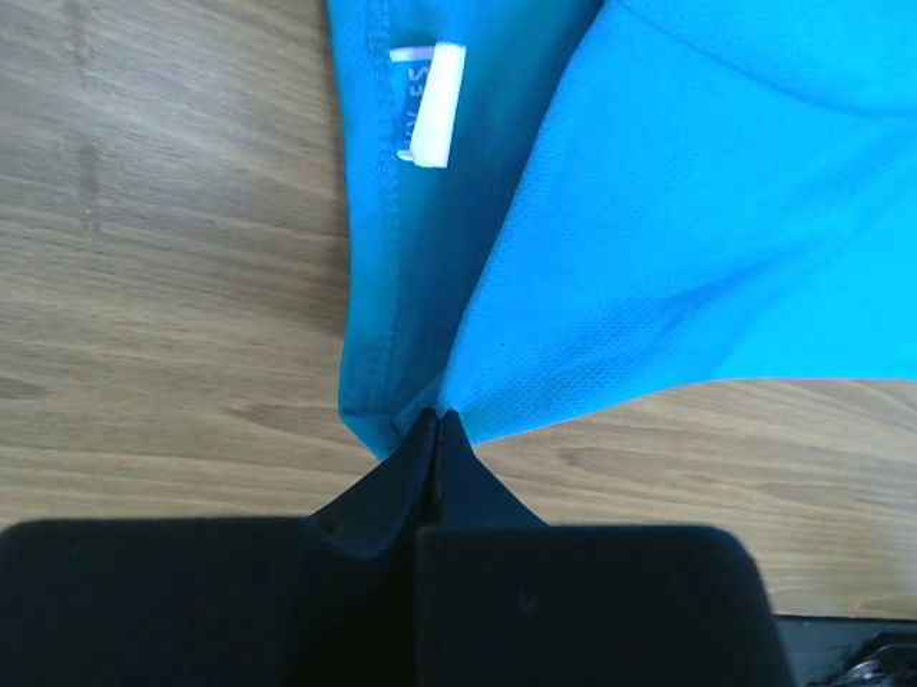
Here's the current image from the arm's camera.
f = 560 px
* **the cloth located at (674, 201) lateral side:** right
